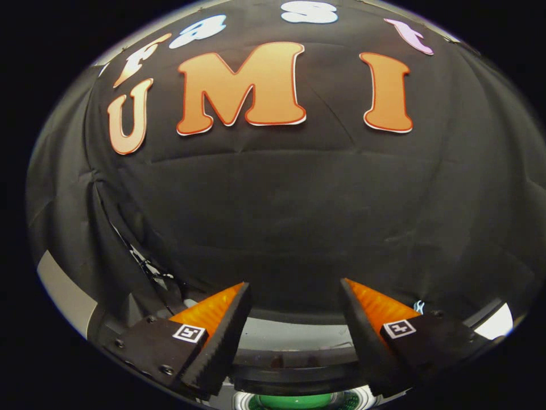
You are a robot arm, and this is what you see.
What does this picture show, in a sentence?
It shows a wide-angle view of two gripper fingers in front of a black cloth with colourful letters reading 'Fast UMI'.
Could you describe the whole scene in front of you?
I see a dark, wrinkled cloth with cut-out letters on it, spelling 'Fast' in smaller letters above 'UMI' in orange ones. My two gripper fingers, with orange parts and small black-and-white square markers, reach in from the bottom. Some dark cables lie at the left, and something green shows at the very bottom edge.
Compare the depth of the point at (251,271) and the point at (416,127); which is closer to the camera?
The point at (416,127).
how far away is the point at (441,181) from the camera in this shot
44.2 centimeters.
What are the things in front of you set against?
They are set against a black, creased cloth.
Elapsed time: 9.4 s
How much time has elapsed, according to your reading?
9.4 seconds
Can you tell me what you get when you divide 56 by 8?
Dividing 56 by 8 gives 7.
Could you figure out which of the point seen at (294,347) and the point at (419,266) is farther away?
The point seen at (294,347).
